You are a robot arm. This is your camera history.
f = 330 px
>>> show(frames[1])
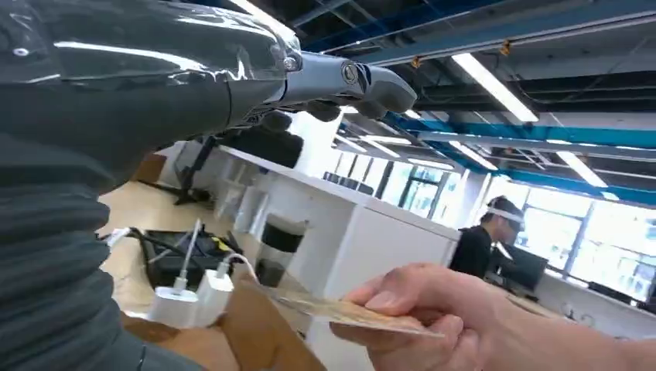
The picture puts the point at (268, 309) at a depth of 0.256 m.
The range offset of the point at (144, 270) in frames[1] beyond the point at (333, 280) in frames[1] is 0.136 m.
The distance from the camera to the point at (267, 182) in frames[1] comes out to 1.140 m.
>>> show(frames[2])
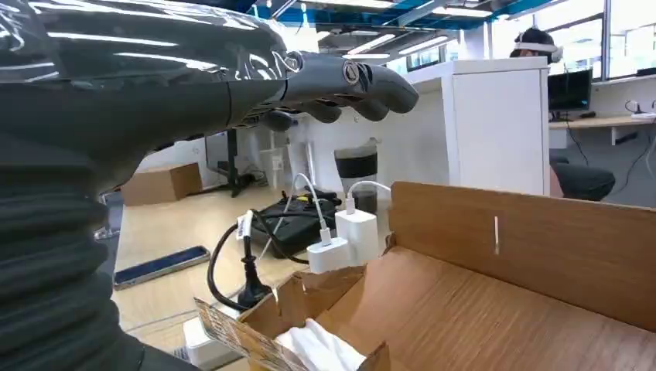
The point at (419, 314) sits 0.228 m from the camera.
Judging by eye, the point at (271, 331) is 0.241 m from the camera.
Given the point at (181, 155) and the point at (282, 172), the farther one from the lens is the point at (181, 155).
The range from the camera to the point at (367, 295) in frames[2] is 0.264 m.
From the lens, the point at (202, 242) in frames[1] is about 0.644 m away.
